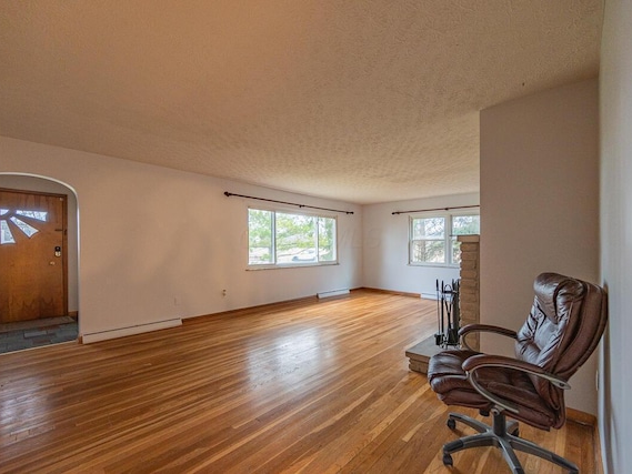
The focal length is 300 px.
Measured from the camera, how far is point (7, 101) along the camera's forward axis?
2.38 metres

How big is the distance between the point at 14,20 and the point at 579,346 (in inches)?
124

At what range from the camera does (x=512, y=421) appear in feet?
6.48

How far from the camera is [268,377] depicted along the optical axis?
274 centimetres

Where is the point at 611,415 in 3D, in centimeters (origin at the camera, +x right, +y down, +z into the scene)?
(132, 80, 139)

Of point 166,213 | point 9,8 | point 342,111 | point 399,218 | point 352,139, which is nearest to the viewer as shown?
point 9,8

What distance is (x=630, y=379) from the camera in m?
0.97

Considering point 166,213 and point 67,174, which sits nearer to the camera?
point 67,174

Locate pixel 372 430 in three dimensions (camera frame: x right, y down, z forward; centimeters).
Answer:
(36, 124, 197)

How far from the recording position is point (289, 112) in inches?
102

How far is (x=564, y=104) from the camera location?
2.18 meters

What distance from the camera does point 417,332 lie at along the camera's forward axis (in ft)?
13.8

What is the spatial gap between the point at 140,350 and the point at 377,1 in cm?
386

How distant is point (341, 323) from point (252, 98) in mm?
3441

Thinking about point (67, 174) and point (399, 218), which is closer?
point (67, 174)

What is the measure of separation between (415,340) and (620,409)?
2.79 m

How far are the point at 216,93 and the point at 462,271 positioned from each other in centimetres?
291

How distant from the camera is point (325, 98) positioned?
2350 millimetres

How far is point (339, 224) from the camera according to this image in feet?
24.6

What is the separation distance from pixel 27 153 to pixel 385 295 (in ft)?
21.9

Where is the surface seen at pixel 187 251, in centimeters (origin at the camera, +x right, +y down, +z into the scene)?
(-200, 22, 467)

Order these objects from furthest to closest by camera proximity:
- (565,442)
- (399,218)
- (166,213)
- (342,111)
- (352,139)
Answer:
(399,218), (166,213), (352,139), (342,111), (565,442)

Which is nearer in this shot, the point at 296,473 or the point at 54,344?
the point at 296,473
